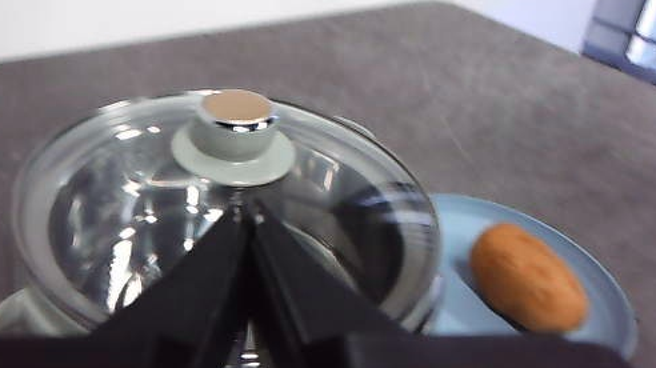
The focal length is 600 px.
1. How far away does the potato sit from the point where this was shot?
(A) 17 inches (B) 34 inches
(A) 17 inches
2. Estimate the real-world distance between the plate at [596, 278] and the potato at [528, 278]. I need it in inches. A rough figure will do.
4 inches
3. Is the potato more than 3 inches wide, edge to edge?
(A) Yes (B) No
(B) No
